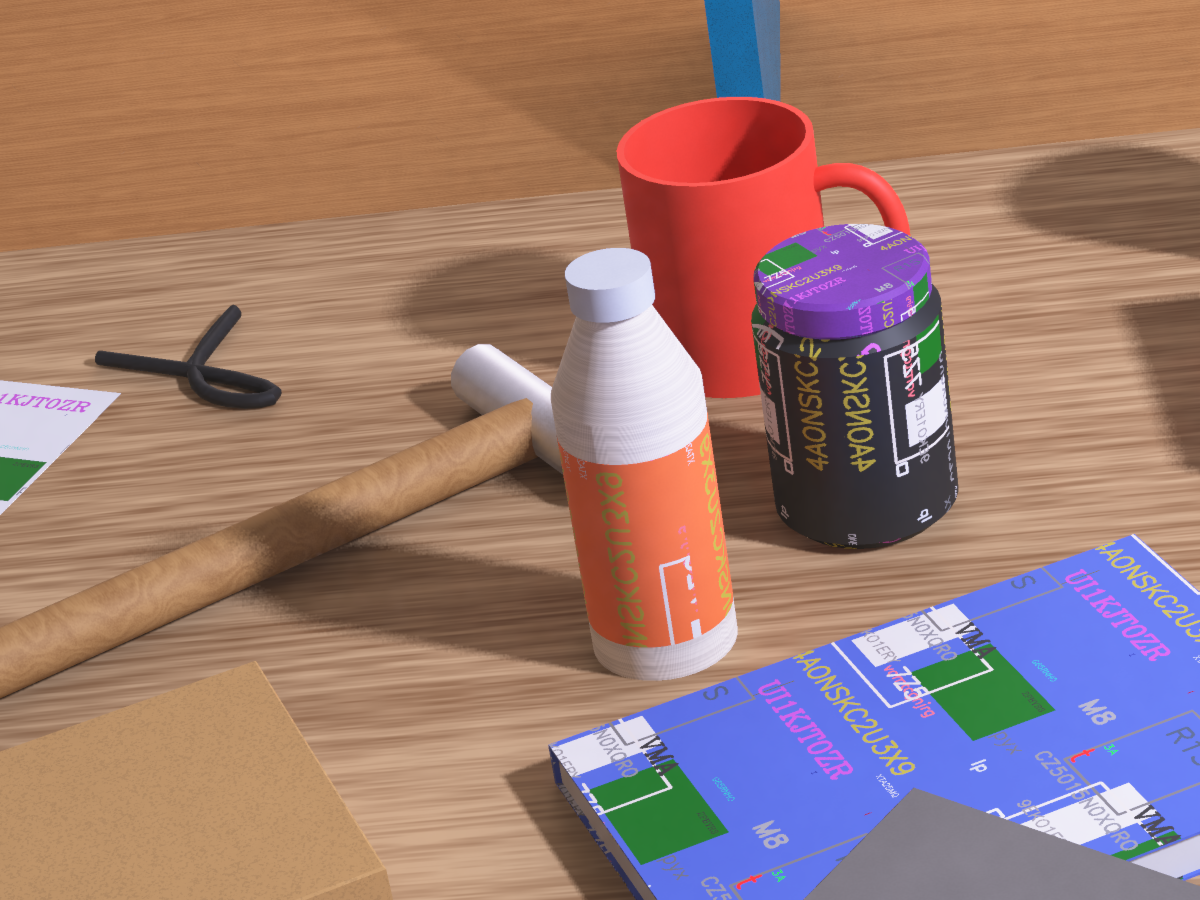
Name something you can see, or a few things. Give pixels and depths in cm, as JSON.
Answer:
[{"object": "bottle", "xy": [640, 478], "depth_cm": 108.4}, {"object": "hammer", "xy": [296, 525], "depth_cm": 121.5}]

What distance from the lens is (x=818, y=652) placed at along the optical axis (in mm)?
1100

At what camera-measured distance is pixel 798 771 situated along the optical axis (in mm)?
1043

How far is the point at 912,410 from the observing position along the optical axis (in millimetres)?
1152

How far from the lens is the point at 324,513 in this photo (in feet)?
4.003

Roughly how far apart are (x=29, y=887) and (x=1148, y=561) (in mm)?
415

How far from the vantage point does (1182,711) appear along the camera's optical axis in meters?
1.042

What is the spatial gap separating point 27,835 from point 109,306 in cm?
46.9

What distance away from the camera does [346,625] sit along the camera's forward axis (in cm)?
118.9

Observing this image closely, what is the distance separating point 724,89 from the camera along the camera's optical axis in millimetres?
2784

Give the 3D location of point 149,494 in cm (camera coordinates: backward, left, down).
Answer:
(-129.4, 18.9, 1.9)

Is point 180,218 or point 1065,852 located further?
point 180,218

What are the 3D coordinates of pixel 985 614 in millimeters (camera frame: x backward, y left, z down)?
(-1106, -138, 59)

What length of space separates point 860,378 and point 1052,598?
10.8 centimetres

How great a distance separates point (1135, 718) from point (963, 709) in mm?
59

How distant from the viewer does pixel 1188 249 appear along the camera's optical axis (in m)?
1.348

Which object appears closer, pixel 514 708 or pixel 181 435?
pixel 514 708

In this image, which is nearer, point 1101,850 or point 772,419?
point 1101,850
